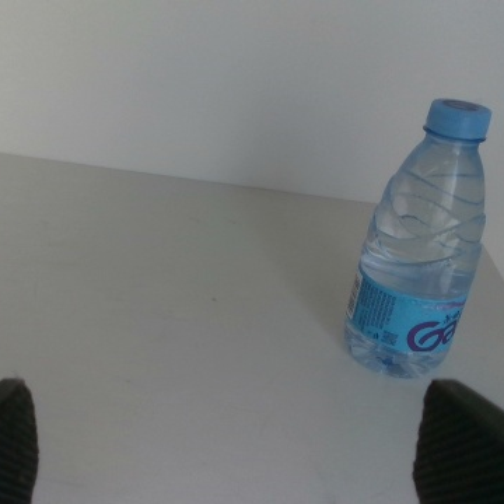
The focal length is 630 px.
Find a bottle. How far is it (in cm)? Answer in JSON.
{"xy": [419, 258], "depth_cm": 34.8}
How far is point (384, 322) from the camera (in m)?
0.367
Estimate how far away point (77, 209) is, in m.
0.565
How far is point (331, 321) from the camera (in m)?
0.443
